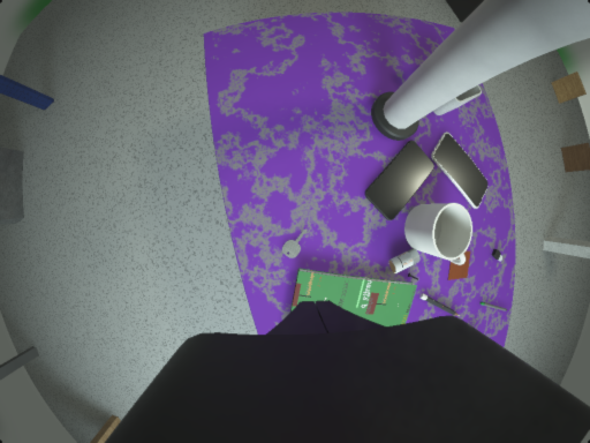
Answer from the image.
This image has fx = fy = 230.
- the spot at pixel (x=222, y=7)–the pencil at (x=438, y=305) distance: 1.80 m.
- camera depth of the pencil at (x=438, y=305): 0.37 m.
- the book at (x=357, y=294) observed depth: 0.35 m.
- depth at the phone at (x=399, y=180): 0.35 m.
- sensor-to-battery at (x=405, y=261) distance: 0.34 m.
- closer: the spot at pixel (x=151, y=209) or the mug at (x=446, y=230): The mug at (x=446, y=230).
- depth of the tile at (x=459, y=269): 0.37 m.
